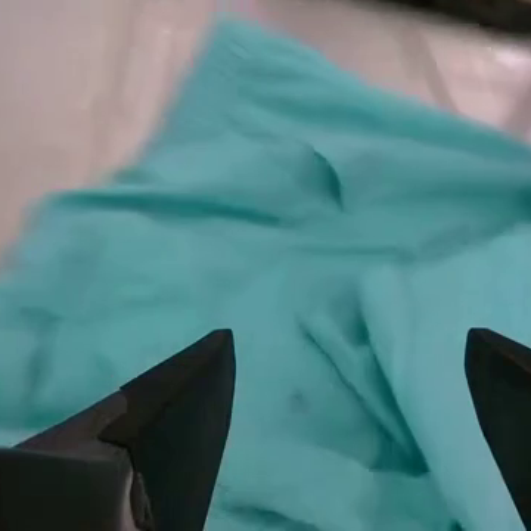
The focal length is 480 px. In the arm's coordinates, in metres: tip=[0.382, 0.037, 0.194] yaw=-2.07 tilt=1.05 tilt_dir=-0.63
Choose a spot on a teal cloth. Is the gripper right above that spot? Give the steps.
Teal cloth: pixel (332, 221)
Spot straight below the gripper: (249, 521)
Gap right in the image ≈ 0.044 m
Gap up in the image ≈ 0.207 m
Image right, in the arm's axes = (cos(yaw), sin(yaw)) = (cos(-2.07), sin(-2.07)) = (-0.479, -0.878)
Image up, in the arm's axes = (-sin(yaw), cos(yaw)) = (0.878, -0.479)
Move = gap right × image right + gap up × image up = 0.044 × (-0.479, -0.878) + 0.207 × (0.878, -0.479) = (0.161, -0.138) m
New position = tip + move = (0.382, 0.037) + (0.161, -0.138) = (0.543, -0.101) m
Length of the move = √(0.161² + (-0.138)²) = 0.212 m
Lined up (within 0.02 m)? 0.212 ≥ 0.02, so no
